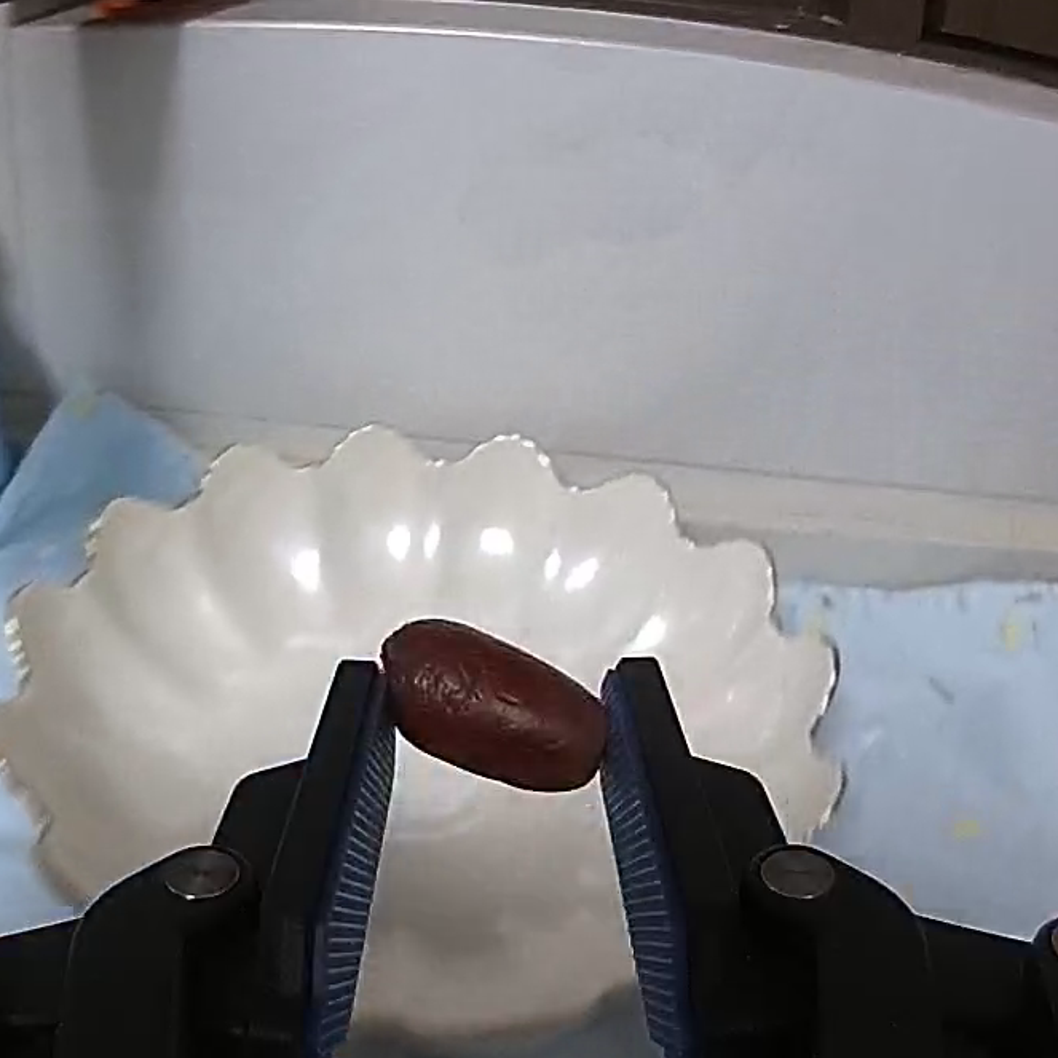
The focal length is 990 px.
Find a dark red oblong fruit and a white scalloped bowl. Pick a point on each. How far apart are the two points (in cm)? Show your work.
Dark red oblong fruit: at (477, 702), depth ≈ 11.5 cm
White scalloped bowl: at (176, 674), depth ≈ 36.4 cm
Offset in the image plane ≈ 14.0 cm
Depth offset = 36.4 - 11.5 = 24.9 cm
Straight-line distance = √(offset in the image plane² + depth offset²) = √(14.0² + 24.9²) = 28.6 cm
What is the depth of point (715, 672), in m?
0.36
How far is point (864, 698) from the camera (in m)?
0.39
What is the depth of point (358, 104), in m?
0.39
